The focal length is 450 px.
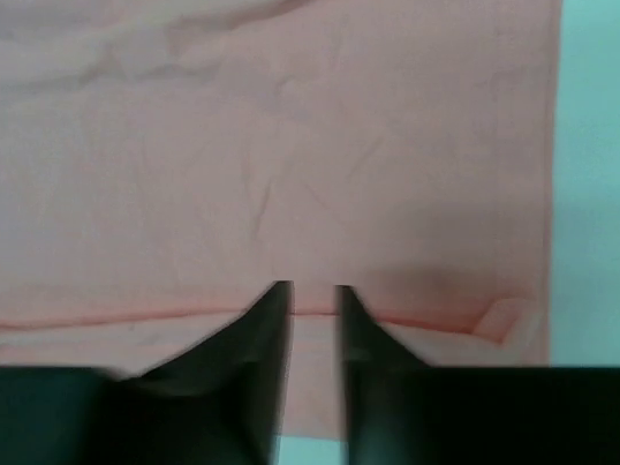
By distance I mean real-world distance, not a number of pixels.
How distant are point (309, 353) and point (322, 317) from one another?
0.028 metres

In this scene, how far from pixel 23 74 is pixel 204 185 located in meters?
0.139

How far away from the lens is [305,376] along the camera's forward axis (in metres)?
0.301

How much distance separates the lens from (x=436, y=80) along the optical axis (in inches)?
9.31

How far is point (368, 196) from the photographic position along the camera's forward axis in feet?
0.856

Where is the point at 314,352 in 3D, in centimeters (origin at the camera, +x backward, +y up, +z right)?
(-29.5, -7.9, 0.3)

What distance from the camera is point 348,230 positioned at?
0.269 metres

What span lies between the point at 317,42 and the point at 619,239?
0.194m

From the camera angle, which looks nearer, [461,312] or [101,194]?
[461,312]

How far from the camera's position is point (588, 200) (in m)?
0.231

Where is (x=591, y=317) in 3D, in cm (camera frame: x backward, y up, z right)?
(-24.5, -4.8, 15.9)

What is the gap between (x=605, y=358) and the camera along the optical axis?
0.248 m

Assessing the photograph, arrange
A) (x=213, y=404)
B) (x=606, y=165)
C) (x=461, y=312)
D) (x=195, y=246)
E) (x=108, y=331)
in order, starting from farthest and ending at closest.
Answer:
(x=108, y=331)
(x=195, y=246)
(x=461, y=312)
(x=606, y=165)
(x=213, y=404)

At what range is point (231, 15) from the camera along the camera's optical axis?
0.255 metres

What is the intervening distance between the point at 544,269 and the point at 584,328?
4.3 centimetres

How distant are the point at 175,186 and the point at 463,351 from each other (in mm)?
207

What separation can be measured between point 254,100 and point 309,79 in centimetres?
3.5

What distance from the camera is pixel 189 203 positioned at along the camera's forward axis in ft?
0.955

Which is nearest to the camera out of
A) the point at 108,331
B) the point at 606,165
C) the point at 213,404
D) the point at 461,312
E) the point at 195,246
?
the point at 213,404

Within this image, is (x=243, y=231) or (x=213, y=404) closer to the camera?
(x=213, y=404)

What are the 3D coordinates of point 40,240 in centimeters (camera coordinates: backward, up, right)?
(-32.9, -0.6, -19.3)

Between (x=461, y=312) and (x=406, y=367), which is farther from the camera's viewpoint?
(x=461, y=312)

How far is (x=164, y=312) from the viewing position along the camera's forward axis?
317 millimetres
